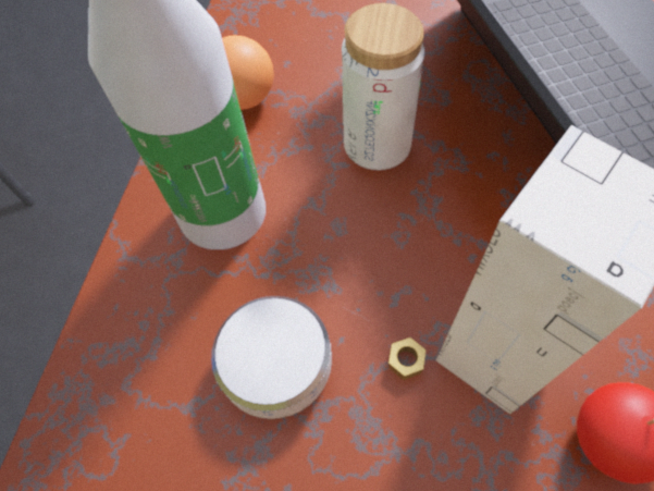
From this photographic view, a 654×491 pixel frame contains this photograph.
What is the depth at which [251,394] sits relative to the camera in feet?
1.240

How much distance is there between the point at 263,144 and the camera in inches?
20.69

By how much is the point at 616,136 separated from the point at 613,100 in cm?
4.6

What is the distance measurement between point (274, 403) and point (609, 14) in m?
0.542

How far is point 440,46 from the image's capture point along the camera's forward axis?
1.905 ft

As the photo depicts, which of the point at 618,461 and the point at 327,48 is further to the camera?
the point at 327,48

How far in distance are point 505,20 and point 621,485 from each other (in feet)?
1.525

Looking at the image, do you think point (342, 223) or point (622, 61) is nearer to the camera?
point (342, 223)

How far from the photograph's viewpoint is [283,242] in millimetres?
474

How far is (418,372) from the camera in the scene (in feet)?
1.337

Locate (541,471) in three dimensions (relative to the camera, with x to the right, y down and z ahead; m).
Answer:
(0.152, 0.161, 0.376)

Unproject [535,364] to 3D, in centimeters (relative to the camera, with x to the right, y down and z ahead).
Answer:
(12.1, 6.9, 30.8)

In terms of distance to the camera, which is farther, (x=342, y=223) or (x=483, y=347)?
(x=342, y=223)

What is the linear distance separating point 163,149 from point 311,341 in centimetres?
16.4

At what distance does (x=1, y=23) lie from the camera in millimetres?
1989

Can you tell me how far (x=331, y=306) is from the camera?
0.443 m

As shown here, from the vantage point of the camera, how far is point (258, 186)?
0.454 metres

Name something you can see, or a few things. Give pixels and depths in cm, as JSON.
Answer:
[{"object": "can", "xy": [272, 356], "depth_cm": 39.0}, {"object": "nut", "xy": [410, 348], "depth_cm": 41.5}, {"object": "jar", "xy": [381, 84], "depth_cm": 40.5}, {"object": "laptop", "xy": [618, 73], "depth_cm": 53.6}]
